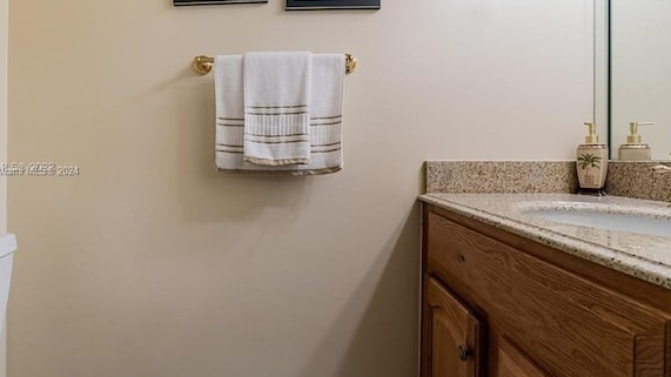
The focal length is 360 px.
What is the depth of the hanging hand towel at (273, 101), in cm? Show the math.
Opposite edges: (276, 51), (276, 166)
True size ≈ 36.3 cm
Size in the image = 166 − 51 = 115 px
Distance from the camera = focal length × true size ÷ size in the image = 360 × 36.3 ÷ 115 = 113.6 cm
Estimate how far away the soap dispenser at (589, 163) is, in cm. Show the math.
Opposite edges: (592, 121), (592, 193)
True size ≈ 22.5 cm
Size in the image = 193 − 121 = 72 px
Distance from the camera = focal length × true size ÷ size in the image = 360 × 22.5 ÷ 72 = 112.5 cm
